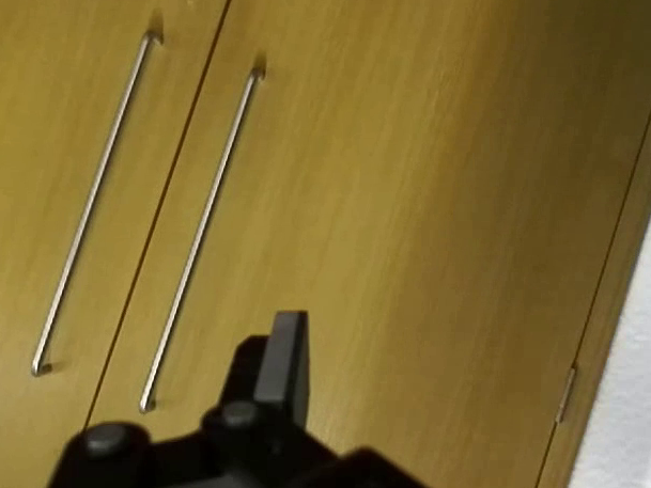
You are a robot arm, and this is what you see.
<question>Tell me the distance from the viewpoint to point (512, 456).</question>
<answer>1.32 meters</answer>
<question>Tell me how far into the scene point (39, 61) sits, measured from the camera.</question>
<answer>1.39 meters</answer>
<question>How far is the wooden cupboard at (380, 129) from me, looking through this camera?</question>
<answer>1.34 meters</answer>
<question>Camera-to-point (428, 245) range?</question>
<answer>1.34 meters</answer>
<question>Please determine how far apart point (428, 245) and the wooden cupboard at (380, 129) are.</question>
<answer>0.23 meters</answer>
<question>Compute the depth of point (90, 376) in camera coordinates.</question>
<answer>1.36 meters</answer>
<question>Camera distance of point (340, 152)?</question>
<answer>1.35 meters</answer>
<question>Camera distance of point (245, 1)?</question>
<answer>1.37 meters</answer>
